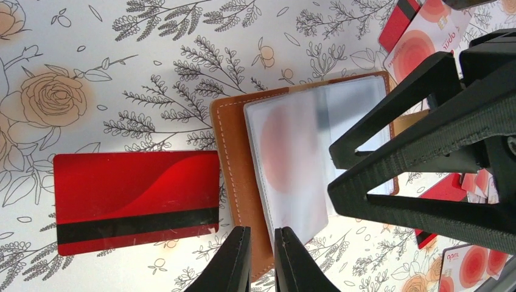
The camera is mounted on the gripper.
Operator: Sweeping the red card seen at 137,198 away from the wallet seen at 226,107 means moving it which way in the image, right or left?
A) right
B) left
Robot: B)
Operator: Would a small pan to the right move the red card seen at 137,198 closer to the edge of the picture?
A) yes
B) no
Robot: A)
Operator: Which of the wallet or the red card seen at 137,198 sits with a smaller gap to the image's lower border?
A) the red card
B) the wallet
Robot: A)
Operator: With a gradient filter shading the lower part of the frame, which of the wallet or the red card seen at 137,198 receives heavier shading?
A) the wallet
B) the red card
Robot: B)
